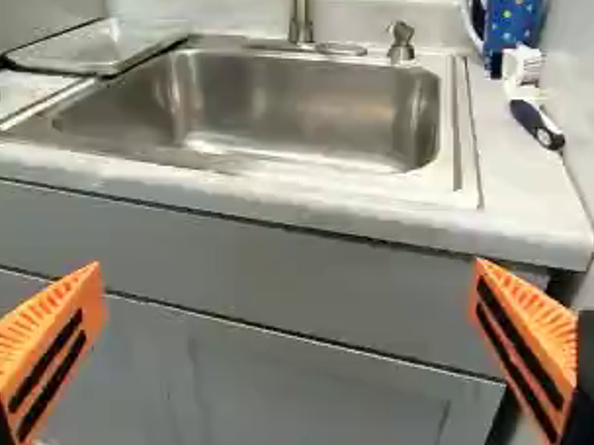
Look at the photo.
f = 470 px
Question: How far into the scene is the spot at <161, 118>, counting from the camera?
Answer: approximately 91.2 centimeters

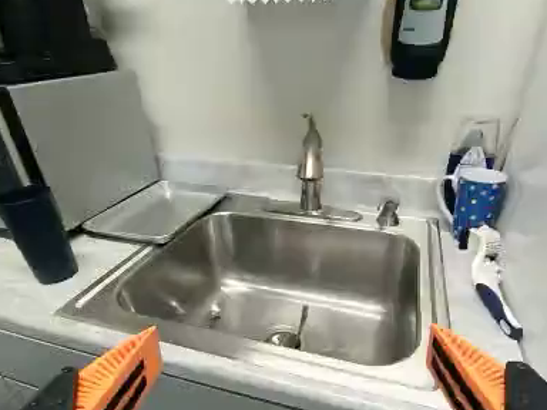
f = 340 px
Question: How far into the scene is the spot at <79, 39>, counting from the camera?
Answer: approximately 82.6 centimeters

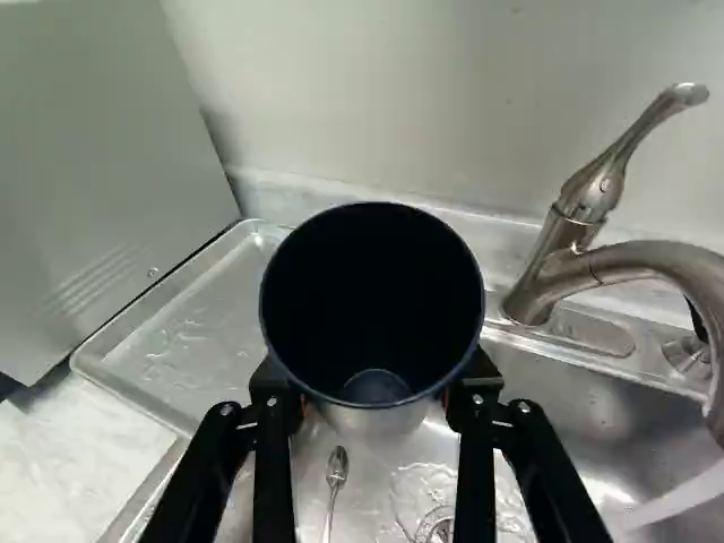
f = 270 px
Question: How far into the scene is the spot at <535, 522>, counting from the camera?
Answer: approximately 9.5 centimeters

